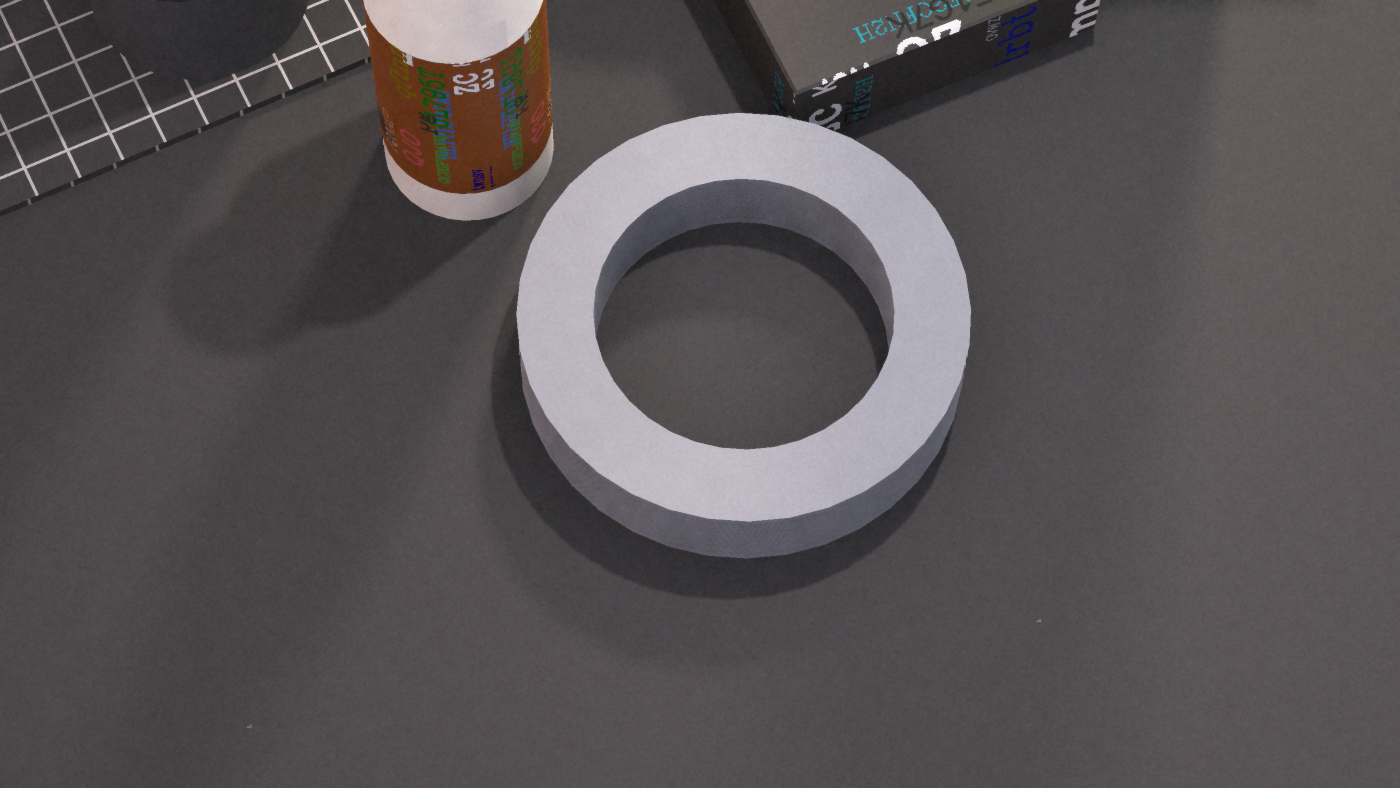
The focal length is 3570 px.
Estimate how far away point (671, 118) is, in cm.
95.0
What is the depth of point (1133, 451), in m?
0.910
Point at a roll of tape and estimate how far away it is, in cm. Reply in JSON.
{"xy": [780, 192], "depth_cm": 91.9}
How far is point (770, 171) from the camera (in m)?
0.916
